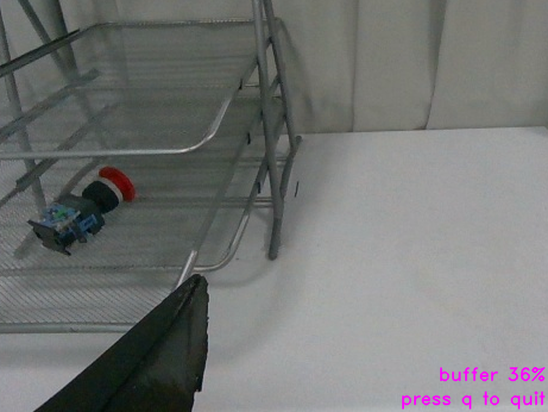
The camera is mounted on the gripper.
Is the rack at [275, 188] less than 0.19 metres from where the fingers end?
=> nope
